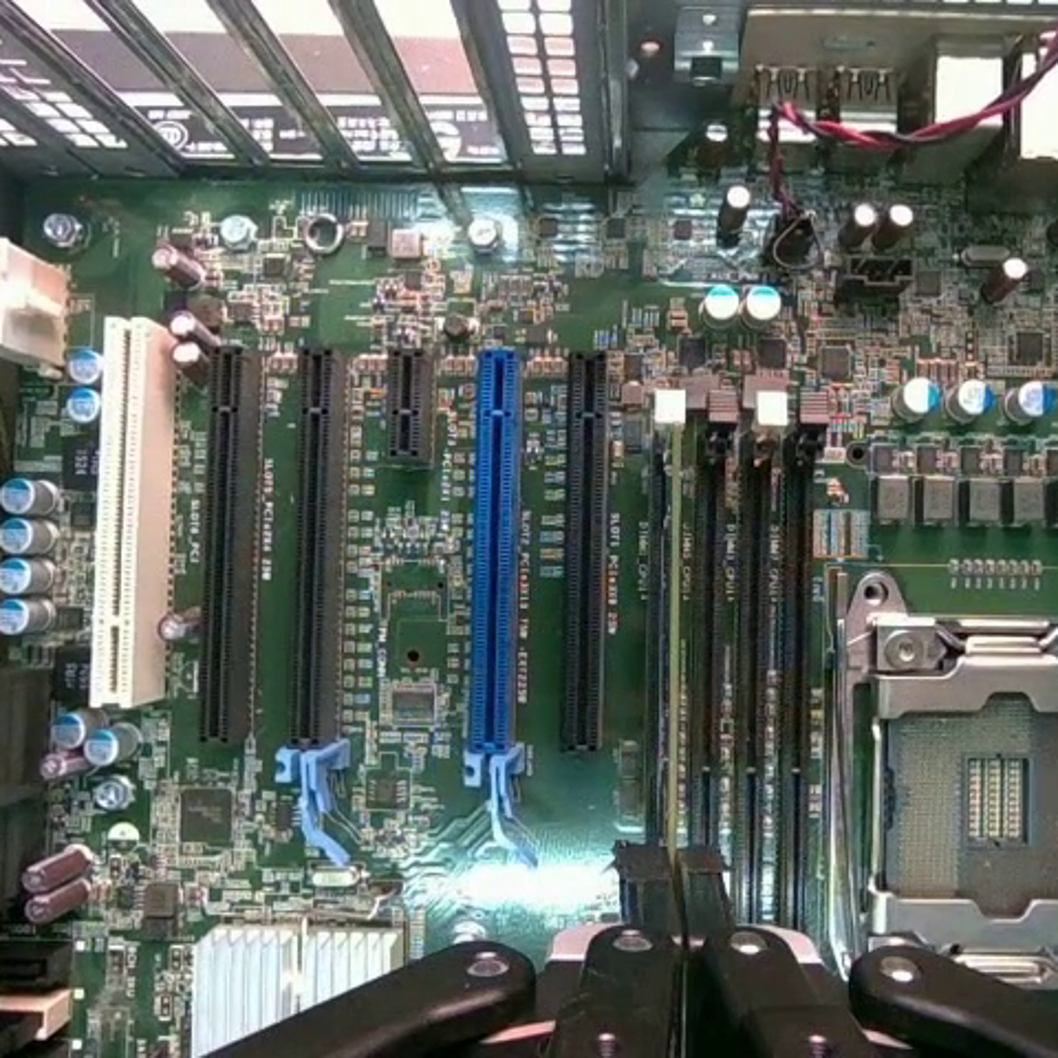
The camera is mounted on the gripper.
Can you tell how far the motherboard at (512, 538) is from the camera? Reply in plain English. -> In camera coordinates, the motherboard at (512, 538) has a depth of 19.7cm.
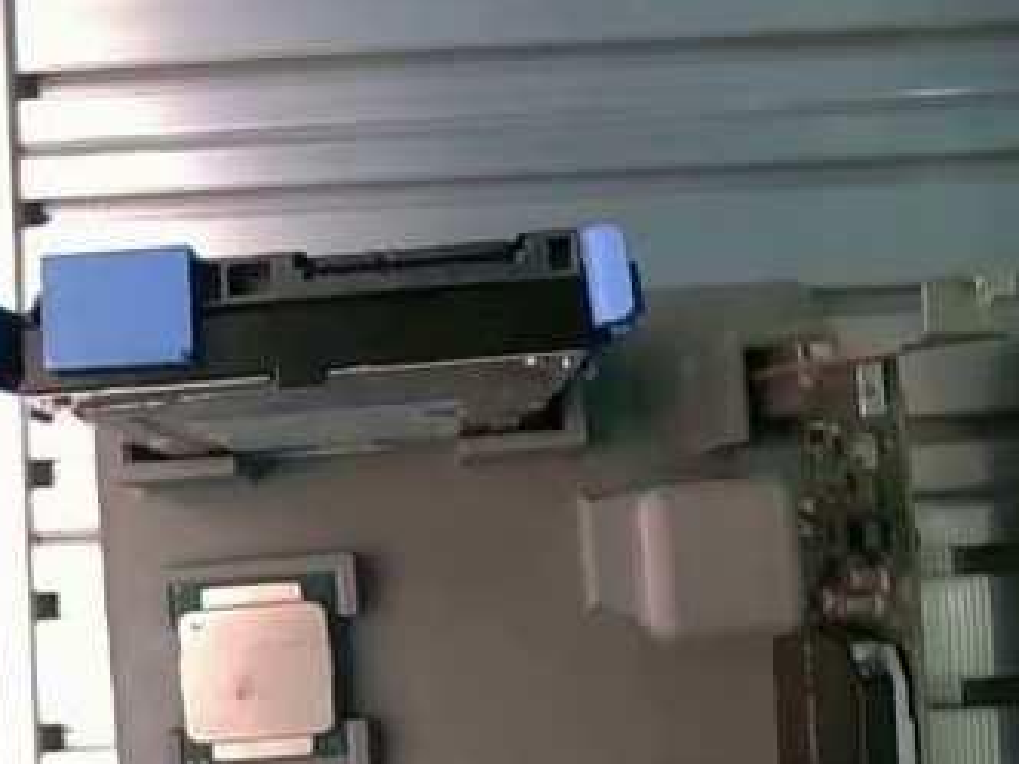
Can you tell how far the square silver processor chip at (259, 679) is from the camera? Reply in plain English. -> In camera coordinates, the square silver processor chip at (259, 679) has a depth of 34.1cm.
